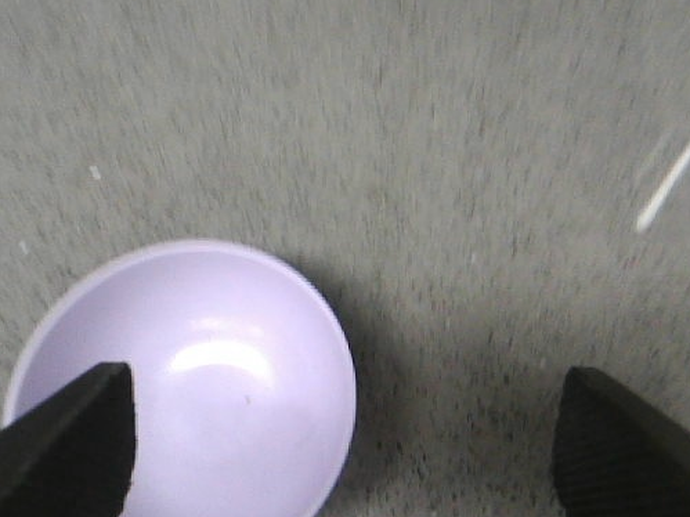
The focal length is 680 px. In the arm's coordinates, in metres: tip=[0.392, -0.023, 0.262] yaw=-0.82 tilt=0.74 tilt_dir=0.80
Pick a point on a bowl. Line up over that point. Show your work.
Bowl: pixel (231, 342)
Where the gripper would land: (361, 472)
Gap right in the image ~ -0.060 m
Gap up in the image ~ 0.056 m
Image right, in the arm's axes = (cos(yaw), sin(yaw)) = (cos(-0.82), sin(-0.82)) = (0.682, -0.731)
Image up, in the arm's axes = (-sin(yaw), cos(yaw)) = (0.731, 0.682)
Move = gap right * image right + gap up * image up = -0.060 * (0.682, -0.731) + 0.056 * (0.731, 0.682) = (0.000, 0.082) m
Goal = tip + move = (0.392, -0.023) + (0.000, 0.082) = (0.392, 0.059) m
Distance to move = sqrt(0.000**2 + 0.082**2) = 0.082 m
Lined up before moving (within 0.02 m)? 0.082 >= 0.02, so no
